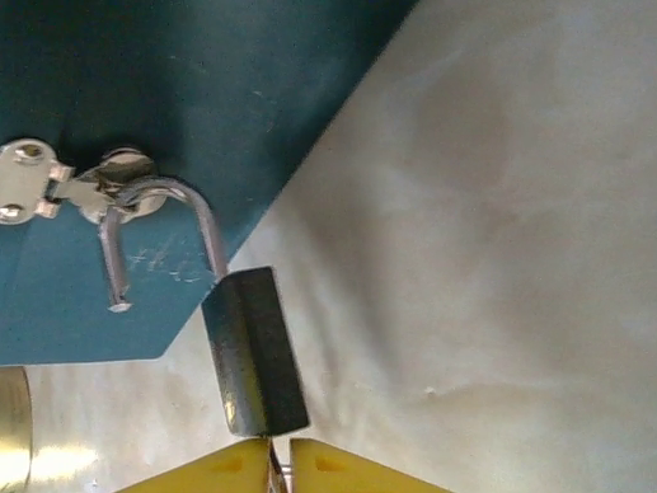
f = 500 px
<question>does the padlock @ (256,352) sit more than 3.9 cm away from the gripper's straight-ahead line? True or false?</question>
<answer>False</answer>
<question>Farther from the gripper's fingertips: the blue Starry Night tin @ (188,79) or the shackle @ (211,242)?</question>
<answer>blue Starry Night tin</answer>
